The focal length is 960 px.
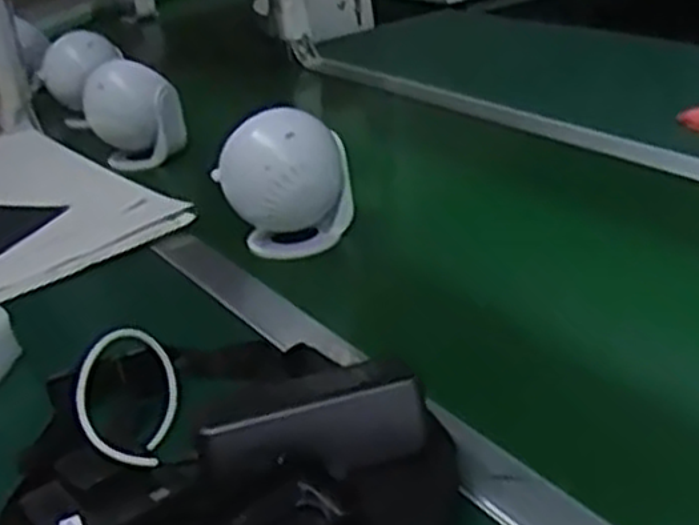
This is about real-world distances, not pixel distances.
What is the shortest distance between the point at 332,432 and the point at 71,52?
1.016 m

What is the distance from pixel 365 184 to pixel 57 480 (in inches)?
50.65

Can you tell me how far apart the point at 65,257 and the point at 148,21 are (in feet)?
4.330

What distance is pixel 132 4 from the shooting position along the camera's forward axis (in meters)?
2.121

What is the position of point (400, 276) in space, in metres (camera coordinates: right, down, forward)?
(0.096, 0.027, 1.829)

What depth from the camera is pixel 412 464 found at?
527mm

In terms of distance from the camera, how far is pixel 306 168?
823 mm

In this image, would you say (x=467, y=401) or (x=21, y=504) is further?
(x=467, y=401)

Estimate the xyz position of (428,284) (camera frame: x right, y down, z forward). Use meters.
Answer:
(0.151, 0.042, 1.843)

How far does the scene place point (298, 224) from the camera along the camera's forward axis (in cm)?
86.4

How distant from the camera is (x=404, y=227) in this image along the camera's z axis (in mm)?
1802

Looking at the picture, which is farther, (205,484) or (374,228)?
(374,228)

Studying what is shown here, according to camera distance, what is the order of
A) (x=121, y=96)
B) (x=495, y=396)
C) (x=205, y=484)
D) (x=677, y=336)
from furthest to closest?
(x=495, y=396) → (x=677, y=336) → (x=121, y=96) → (x=205, y=484)

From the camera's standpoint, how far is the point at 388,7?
2.190m

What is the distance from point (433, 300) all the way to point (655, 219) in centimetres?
52.3

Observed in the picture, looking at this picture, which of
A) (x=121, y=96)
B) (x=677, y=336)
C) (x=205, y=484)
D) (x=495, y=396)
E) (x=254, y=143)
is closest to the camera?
(x=205, y=484)

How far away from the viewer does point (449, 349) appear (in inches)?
73.17

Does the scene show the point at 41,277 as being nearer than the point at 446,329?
Yes

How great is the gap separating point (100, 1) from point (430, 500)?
188.3 centimetres

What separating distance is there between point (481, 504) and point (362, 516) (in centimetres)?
6.8

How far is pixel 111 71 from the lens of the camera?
1.132m

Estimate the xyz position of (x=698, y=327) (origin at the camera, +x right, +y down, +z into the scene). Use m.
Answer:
(0.507, 0.094, 1.394)

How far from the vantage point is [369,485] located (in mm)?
500
